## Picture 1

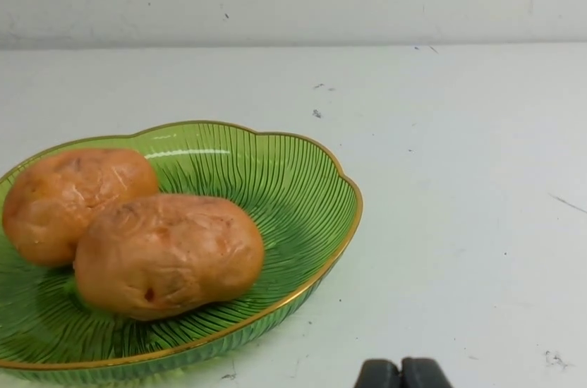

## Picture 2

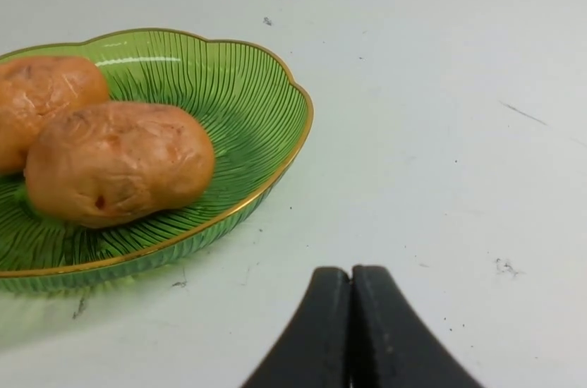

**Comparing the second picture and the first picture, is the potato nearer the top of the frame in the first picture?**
No.

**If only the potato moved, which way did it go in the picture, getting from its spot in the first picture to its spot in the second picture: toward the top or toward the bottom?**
Toward the top.

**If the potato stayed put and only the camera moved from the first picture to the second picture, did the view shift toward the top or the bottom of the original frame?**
The bottom.

